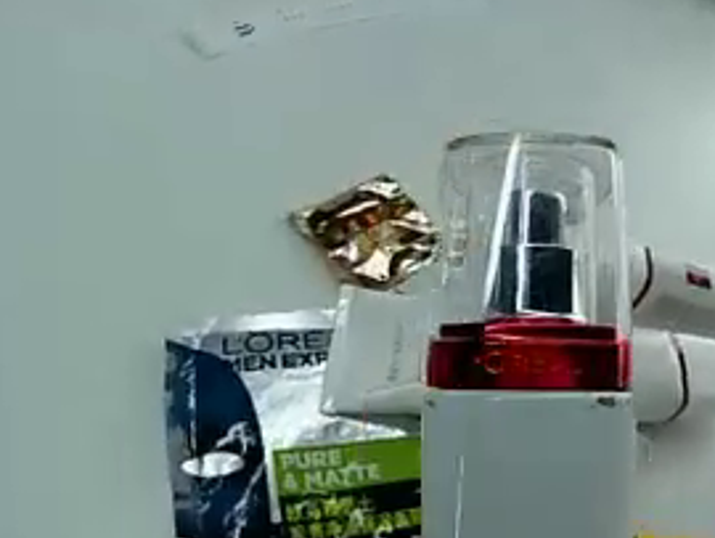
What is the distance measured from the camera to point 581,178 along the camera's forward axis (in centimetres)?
9.2

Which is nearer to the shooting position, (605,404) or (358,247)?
(605,404)

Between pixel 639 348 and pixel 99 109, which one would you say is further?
pixel 99 109

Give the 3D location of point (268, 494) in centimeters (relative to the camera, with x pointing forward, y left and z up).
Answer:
(19.9, 3.7, -8.3)

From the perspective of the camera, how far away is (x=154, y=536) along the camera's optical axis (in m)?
0.188

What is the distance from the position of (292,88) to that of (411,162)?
104mm

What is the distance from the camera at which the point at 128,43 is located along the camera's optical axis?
15.32 inches

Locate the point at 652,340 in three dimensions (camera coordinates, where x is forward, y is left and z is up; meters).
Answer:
(0.226, -0.132, -0.033)

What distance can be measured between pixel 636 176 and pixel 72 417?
0.366 meters

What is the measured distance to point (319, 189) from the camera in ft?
1.008

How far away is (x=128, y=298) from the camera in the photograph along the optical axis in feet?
0.830

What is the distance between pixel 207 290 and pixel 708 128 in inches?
16.80

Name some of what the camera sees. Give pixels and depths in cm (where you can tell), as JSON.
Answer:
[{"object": "round white table", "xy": [3, 133]}, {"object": "white pump bottle", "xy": [528, 359], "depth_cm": 8.5}]

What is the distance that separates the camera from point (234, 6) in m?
0.434

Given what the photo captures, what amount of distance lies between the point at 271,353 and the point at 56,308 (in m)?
0.114

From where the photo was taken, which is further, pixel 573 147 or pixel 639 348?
pixel 639 348

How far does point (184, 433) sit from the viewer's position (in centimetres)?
21.1

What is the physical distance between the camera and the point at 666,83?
1.485ft
